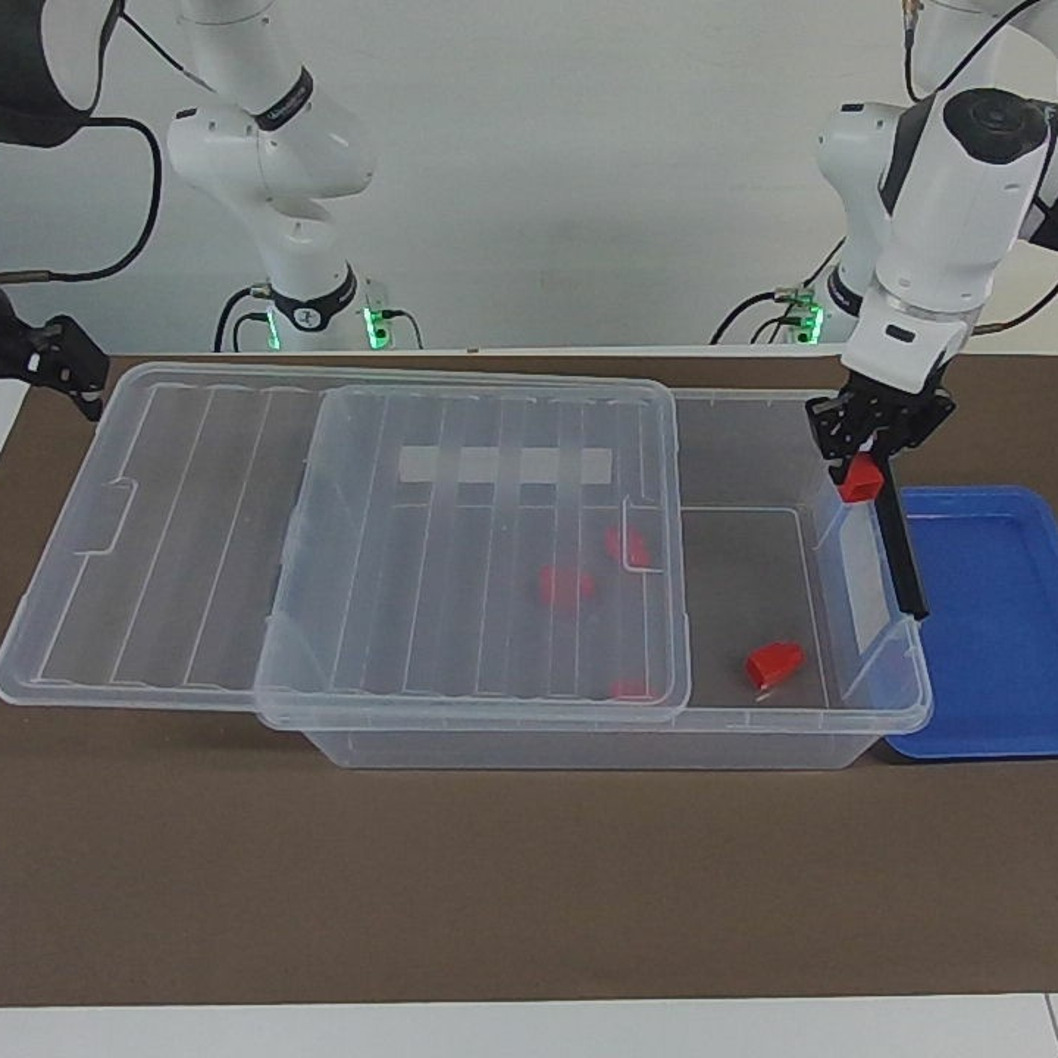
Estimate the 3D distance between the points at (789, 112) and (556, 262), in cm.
53.6
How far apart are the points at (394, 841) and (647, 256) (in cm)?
137.7
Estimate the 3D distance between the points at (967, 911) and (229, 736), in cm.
73.5
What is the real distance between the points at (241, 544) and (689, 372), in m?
0.653
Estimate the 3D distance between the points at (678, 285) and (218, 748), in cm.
139.4
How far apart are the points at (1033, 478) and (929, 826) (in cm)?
49.3
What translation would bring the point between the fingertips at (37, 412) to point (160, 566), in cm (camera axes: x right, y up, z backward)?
6.1, -12.9, -8.3
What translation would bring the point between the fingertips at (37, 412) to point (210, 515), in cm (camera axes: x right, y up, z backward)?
9.3, -8.2, -11.3
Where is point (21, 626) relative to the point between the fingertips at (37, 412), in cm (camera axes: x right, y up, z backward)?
-3.4, -17.9, -3.2
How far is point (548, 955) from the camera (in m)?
0.805
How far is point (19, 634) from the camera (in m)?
0.768
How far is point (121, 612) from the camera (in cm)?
79.1
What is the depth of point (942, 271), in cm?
64.4
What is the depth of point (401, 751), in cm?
90.8
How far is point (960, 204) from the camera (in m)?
0.603
